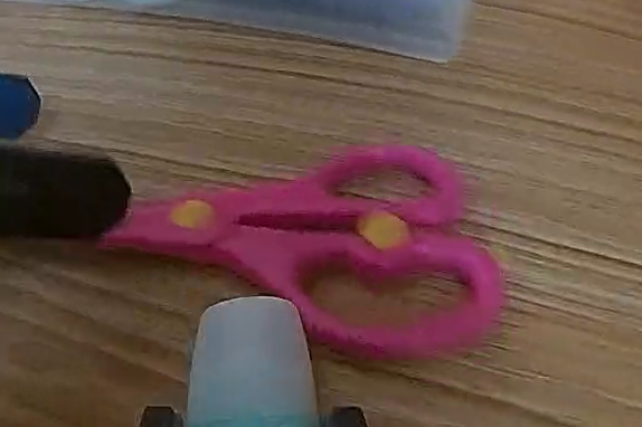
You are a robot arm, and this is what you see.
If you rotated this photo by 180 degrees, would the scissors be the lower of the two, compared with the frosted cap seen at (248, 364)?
yes
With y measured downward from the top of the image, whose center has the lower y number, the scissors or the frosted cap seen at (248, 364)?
the scissors
